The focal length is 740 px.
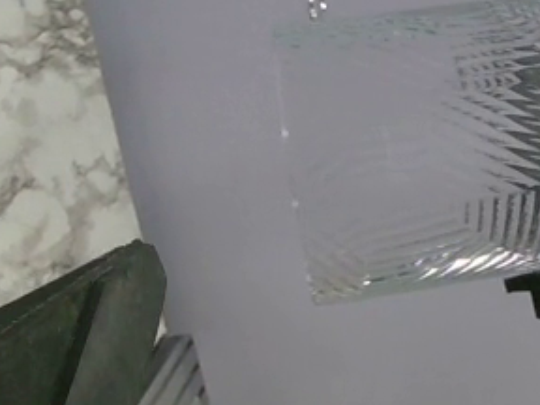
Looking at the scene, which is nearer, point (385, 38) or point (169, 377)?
point (385, 38)

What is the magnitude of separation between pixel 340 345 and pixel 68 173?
13.09 inches

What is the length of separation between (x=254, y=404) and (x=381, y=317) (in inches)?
7.03

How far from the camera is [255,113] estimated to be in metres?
0.722

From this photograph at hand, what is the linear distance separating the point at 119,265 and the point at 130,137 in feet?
2.069

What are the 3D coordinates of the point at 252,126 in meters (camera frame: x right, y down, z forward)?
(-0.015, -0.074, 0.727)

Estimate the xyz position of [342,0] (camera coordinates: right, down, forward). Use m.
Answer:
(0.067, -0.187, 0.675)

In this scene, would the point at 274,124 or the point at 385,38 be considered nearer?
the point at 385,38

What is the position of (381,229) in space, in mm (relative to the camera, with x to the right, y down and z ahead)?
(24, 6, 156)

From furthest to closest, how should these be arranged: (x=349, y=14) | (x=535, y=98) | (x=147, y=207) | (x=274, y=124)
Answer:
(x=147, y=207), (x=274, y=124), (x=349, y=14), (x=535, y=98)

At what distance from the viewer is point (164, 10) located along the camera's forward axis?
706 mm

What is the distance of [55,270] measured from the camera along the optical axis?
0.590m

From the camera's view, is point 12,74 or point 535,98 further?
point 12,74

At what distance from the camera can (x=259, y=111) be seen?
28.39 inches

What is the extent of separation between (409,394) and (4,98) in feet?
1.618

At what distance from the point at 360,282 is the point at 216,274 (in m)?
0.629

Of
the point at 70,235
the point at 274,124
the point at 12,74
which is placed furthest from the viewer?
the point at 274,124

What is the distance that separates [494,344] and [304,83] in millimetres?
654

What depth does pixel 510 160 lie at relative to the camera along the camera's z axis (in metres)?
0.150

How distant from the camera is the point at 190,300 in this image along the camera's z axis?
801 mm

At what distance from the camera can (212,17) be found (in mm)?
701

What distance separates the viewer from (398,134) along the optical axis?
150 mm

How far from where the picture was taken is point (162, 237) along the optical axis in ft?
2.565
